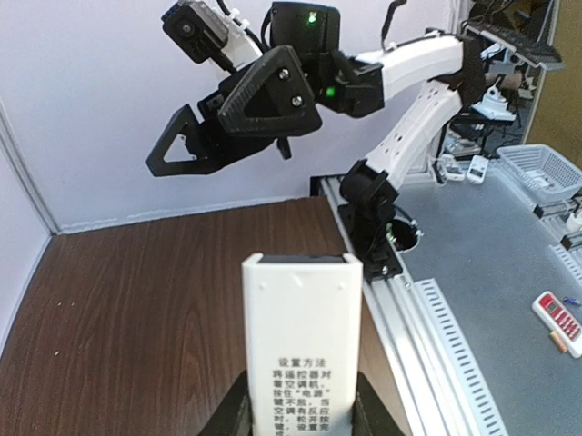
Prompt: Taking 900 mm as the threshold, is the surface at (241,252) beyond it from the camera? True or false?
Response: False.

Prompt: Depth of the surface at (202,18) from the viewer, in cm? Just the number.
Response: 18.2

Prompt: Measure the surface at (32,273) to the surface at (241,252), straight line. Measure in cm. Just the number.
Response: 51.4

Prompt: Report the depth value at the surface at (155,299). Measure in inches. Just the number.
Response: 18.8

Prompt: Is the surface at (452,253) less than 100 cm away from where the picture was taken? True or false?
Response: True.

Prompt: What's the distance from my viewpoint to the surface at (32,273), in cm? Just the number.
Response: 51.6

